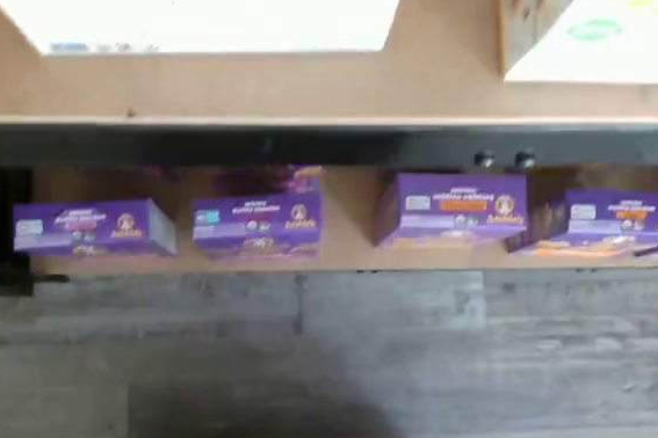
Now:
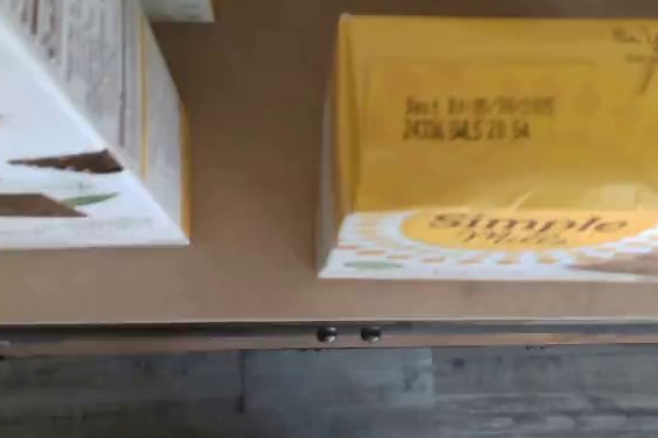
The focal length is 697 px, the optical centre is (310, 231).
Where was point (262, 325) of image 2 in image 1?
[442, 134]
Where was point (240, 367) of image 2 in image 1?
[297, 291]
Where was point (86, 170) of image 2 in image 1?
out of view
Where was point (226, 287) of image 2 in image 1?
[417, 91]
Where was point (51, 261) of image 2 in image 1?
[257, 65]
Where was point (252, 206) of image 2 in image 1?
[438, 18]
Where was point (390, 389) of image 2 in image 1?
[442, 312]
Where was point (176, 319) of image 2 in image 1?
[373, 119]
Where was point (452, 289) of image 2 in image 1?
[627, 93]
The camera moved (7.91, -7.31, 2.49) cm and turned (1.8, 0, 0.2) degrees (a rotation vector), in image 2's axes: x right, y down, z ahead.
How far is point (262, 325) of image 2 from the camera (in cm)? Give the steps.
Same point in image 1: (442, 134)
Lens distortion: small
Corrected for the turn = (442, 134) rotated by (-1.8, 0, -0.2) degrees = (441, 156)
Parallax in x = 441 - 262 = 179 px
Pixels from centre = 441 - 310 = 131 px
Depth = (focal length * move right - pixels from centre * move ahead) / parallax = (697 * 7.91 - 131 * 2.49) / 179 = (5513.27 - 326.19) / 179 = 5187.08 / 179 = 29.0 cm
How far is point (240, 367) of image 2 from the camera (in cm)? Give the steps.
Same point in image 1: (297, 291)
Lens distortion: small
Corrected for the turn = (297, 291) rotated by (-1.8, 0, -0.2) degrees = (297, 313)
Parallax in x = 297 - 240 = 57 px
Pixels from centre = 297 - 310 = -13 px
Depth = (focal length * move right - pixels from centre * move ahead) / parallax = (697 * 7.91 - (-13) * 2.49) / 57 = (5513.27 - (-32.37)) / 57 = 5545.64 / 57 = 97.3 cm
